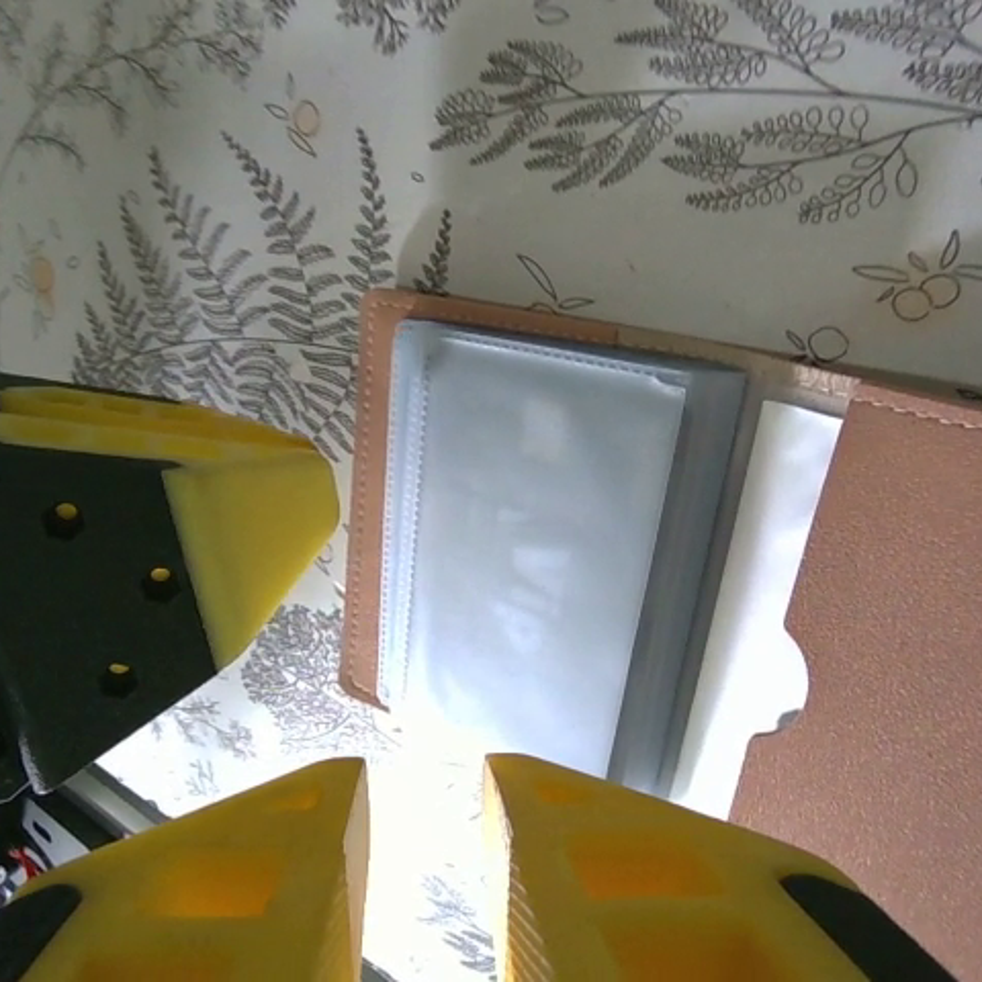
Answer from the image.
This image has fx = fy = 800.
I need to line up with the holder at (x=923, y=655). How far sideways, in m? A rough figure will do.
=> My estimate is 0.08 m to the right.
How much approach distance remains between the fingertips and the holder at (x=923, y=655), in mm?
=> Estimated 30 mm.
